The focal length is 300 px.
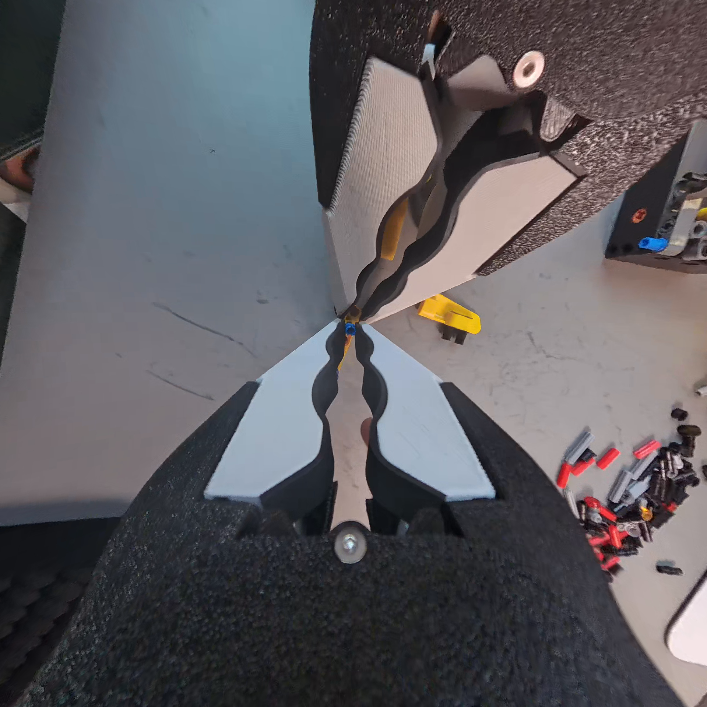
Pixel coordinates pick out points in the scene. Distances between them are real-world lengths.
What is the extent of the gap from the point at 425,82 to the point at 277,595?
11.2 centimetres

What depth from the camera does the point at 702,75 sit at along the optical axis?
2.40 inches

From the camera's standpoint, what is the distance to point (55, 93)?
0.131m

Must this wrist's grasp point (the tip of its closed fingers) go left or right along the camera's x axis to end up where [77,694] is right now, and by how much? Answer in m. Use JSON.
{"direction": "left", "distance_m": 0.035}

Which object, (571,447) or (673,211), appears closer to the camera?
(673,211)

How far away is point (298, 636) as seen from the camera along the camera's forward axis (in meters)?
0.042

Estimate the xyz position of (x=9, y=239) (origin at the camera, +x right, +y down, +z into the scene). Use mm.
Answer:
(-169, -56, 146)

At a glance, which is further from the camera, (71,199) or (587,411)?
(587,411)

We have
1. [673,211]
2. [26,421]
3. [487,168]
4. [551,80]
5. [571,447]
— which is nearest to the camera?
[551,80]

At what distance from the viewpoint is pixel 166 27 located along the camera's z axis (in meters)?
0.128

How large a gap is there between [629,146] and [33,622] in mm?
336

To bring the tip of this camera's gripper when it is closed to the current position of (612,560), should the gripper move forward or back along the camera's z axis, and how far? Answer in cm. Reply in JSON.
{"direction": "forward", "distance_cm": 6.0}

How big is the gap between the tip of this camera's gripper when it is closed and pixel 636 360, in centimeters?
17.7

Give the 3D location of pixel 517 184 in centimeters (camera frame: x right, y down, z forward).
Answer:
(4.8, -4.9, 8.7)

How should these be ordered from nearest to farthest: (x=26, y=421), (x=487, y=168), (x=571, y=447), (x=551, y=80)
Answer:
(x=551, y=80)
(x=487, y=168)
(x=26, y=421)
(x=571, y=447)

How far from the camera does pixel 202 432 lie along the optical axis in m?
0.078

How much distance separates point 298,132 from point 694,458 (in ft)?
1.051

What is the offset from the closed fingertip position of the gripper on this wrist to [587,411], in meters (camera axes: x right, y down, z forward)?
(0.148, 0.051, 0.036)

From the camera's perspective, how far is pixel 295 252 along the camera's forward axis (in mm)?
154

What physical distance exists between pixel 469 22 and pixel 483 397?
6.44 inches

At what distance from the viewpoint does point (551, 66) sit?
62 mm

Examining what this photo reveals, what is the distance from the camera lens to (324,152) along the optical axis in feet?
0.283

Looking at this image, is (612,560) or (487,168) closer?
(487,168)

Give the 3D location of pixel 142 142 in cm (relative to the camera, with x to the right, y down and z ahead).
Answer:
(-9.8, -9.8, 13.8)

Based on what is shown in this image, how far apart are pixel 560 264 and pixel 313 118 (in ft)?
0.501

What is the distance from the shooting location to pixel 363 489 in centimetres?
18.9

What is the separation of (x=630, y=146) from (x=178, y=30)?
0.587ft
